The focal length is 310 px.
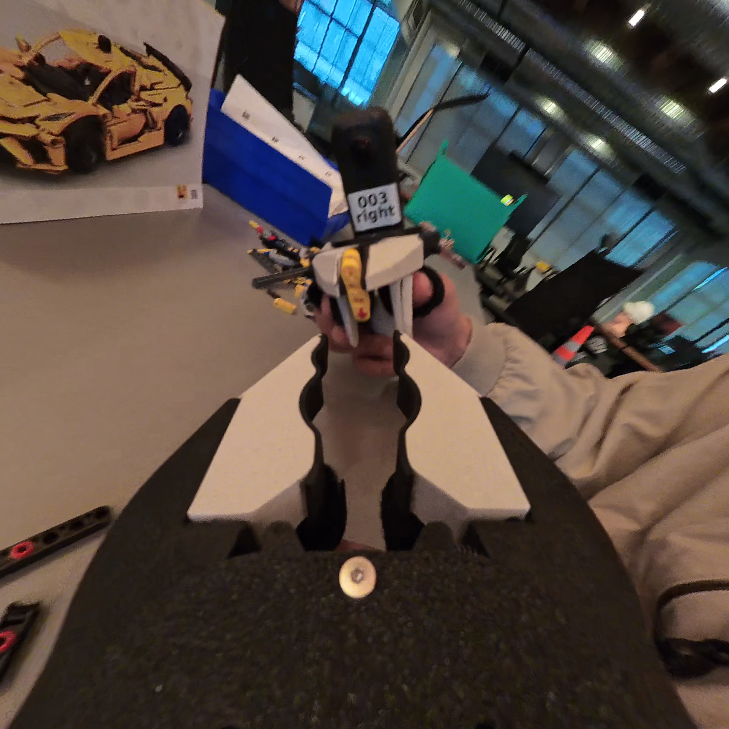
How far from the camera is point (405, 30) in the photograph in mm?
4980

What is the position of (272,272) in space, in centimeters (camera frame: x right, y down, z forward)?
(-11.6, -11.6, 38.4)

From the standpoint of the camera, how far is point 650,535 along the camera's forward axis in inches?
10.41

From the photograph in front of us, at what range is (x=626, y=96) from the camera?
11.937 feet

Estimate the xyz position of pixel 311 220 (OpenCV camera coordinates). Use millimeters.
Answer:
(-82, -224, 476)

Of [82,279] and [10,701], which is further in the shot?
[82,279]

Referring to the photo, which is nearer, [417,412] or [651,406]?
[417,412]

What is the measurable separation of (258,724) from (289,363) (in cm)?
8.6

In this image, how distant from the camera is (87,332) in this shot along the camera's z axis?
8.04 inches

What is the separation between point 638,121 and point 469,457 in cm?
598.9

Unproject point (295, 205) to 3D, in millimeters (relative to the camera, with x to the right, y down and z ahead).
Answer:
(-106, -244, 469)

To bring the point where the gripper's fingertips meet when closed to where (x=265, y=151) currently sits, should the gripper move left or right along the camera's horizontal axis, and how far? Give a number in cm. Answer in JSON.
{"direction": "left", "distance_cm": 14.0}

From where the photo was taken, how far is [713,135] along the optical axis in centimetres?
357.9

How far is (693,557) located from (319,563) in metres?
0.339

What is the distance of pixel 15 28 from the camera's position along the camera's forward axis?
0.188 metres

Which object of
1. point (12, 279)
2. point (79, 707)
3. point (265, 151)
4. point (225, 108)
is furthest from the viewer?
point (225, 108)

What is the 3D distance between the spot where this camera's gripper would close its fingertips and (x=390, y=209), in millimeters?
150

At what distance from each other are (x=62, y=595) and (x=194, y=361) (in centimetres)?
14.6

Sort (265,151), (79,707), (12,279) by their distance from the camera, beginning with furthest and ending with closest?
(265,151) → (12,279) → (79,707)

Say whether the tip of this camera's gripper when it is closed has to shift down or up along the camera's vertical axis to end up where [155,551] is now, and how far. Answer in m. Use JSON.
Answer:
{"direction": "down", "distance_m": 0.049}

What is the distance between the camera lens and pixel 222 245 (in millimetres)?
373

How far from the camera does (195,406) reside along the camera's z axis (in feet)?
0.677

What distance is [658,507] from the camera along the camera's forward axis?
279 mm

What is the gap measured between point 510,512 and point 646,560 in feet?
1.039

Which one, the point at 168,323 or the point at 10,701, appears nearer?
the point at 10,701

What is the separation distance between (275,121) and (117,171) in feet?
1.243

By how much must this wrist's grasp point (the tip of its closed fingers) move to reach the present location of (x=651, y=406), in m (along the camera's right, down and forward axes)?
(0.301, 0.059, 0.168)
